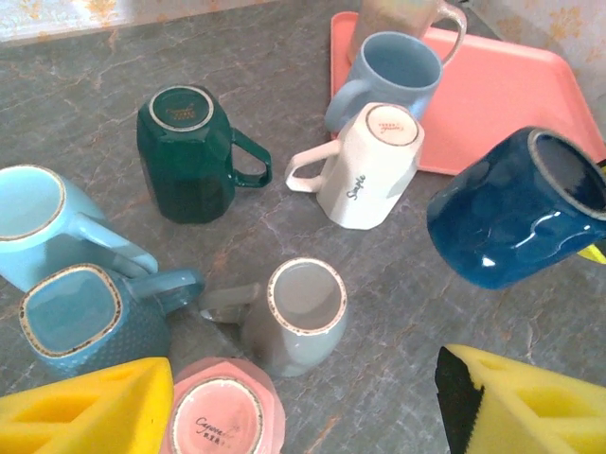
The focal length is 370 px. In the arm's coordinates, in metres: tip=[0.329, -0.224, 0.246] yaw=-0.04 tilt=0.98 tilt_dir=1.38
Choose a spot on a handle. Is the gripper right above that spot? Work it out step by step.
Handle: at (301, 184)
Going straight down, the gripper lands at: (257, 402)
Offset right in the image ≈ 0.042 m
Offset up in the image ≈ 0.211 m
Image right, in the arm's axes = (cos(yaw), sin(yaw)) = (cos(-0.04), sin(-0.04)) = (0.999, -0.040)
Image up, in the arm's axes = (-sin(yaw), cos(yaw)) = (0.040, 0.999)
Move = offset right * image right + offset up * image up = 0.042 * (0.999, -0.040) + 0.211 * (0.040, 0.999) = (0.050, 0.209) m
New position = tip + move = (0.329, -0.224) + (0.050, 0.209) = (0.379, -0.015) m
Length of the move = sqrt(0.050^2 + 0.209^2) = 0.215 m
Lined up (within 0.02 m)? 0.215 >= 0.02, so no
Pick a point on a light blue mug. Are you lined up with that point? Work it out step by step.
Light blue mug: at (89, 319)
Going straight down, the gripper lands at: (257, 402)
Offset right in the image ≈ -0.098 m
Offset up in the image ≈ 0.042 m
Image right, in the arm's axes = (cos(yaw), sin(yaw)) = (cos(-0.04), sin(-0.04)) = (0.999, -0.040)
Image up, in the arm's axes = (-sin(yaw), cos(yaw)) = (0.040, 0.999)
Move = offset right * image right + offset up * image up = -0.098 * (0.999, -0.040) + 0.042 * (0.040, 0.999) = (-0.096, 0.046) m
New position = tip + move = (0.329, -0.224) + (-0.096, 0.046) = (0.233, -0.178) m
Length of the move = sqrt((-0.096)^2 + 0.046^2) = 0.106 m
Lined up (within 0.02 m)? 0.106 >= 0.02, so no
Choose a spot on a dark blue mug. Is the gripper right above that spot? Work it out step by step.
Dark blue mug: at (525, 207)
Going straight down, the gripper lands at: (257, 402)
Offset right in the image ≈ 0.145 m
Offset up in the image ≈ 0.102 m
Image right, in the arm's axes = (cos(yaw), sin(yaw)) = (cos(-0.04), sin(-0.04)) = (0.999, -0.040)
Image up, in the arm's axes = (-sin(yaw), cos(yaw)) = (0.040, 0.999)
Move = offset right * image right + offset up * image up = 0.145 * (0.999, -0.040) + 0.102 * (0.040, 0.999) = (0.149, 0.096) m
New position = tip + move = (0.329, -0.224) + (0.149, 0.096) = (0.478, -0.128) m
Length of the move = sqrt(0.149^2 + 0.096^2) = 0.177 m
Lined up (within 0.02 m)? 0.177 >= 0.02, so no
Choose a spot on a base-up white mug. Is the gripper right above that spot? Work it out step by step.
Base-up white mug: at (373, 156)
Going straight down, the gripper lands at: (257, 402)
Offset right in the image ≈ 0.084 m
Offset up in the image ≈ 0.183 m
Image right, in the arm's axes = (cos(yaw), sin(yaw)) = (cos(-0.04), sin(-0.04)) = (0.999, -0.040)
Image up, in the arm's axes = (-sin(yaw), cos(yaw)) = (0.040, 0.999)
Move = offset right * image right + offset up * image up = 0.084 * (0.999, -0.040) + 0.183 * (0.040, 0.999) = (0.091, 0.179) m
New position = tip + move = (0.329, -0.224) + (0.091, 0.179) = (0.420, -0.045) m
Length of the move = sqrt(0.091^2 + 0.179^2) = 0.201 m
Lined up (within 0.02 m)? 0.201 >= 0.02, so no
